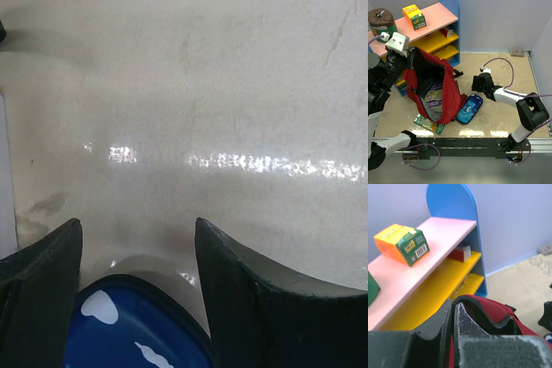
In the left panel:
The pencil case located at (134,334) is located 2.6 in from the end effector's fingertips.
